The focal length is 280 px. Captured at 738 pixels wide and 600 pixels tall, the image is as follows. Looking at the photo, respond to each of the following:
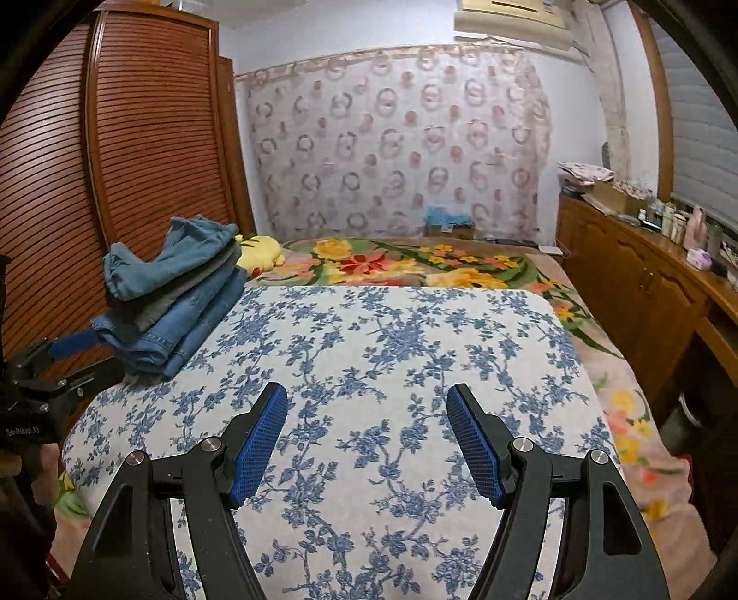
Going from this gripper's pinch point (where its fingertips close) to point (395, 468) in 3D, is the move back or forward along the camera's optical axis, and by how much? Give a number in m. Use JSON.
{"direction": "forward", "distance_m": 0.115}

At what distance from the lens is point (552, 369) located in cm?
31.8

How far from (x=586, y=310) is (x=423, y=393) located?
0.922m

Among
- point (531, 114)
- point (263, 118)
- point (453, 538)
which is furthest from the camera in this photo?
point (263, 118)

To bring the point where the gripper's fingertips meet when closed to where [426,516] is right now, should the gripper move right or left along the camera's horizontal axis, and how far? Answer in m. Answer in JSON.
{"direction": "right", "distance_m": 0.050}

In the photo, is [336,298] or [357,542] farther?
[336,298]

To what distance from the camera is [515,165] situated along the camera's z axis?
1.644 meters

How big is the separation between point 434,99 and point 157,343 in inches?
82.26

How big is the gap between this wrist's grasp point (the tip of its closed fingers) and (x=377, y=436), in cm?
17.1

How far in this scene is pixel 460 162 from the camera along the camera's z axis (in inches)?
68.77

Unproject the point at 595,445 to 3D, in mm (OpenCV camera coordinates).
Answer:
(245, 136, 215)

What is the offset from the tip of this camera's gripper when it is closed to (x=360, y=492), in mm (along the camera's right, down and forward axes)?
(-7, 121, 100)

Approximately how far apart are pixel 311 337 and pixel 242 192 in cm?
123.9

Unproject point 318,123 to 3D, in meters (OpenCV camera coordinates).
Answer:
(-0.349, -1.415, 1.739)

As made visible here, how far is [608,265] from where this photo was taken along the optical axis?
3.939ft

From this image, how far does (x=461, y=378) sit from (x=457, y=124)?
6.423ft

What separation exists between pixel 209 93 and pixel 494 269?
1528mm

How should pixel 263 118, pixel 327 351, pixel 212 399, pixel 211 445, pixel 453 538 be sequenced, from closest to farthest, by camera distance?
pixel 211 445, pixel 453 538, pixel 212 399, pixel 327 351, pixel 263 118

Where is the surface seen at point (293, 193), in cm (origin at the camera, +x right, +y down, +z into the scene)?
(-58.1, -97.8, 207.6)

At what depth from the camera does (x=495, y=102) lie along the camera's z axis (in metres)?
1.430

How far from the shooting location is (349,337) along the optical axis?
42.0cm

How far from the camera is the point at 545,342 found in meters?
0.362

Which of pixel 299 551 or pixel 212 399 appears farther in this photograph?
pixel 212 399

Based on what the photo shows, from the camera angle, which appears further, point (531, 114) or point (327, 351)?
point (531, 114)

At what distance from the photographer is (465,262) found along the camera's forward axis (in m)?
1.233

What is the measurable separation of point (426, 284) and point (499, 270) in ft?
1.203

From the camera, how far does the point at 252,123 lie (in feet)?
5.856
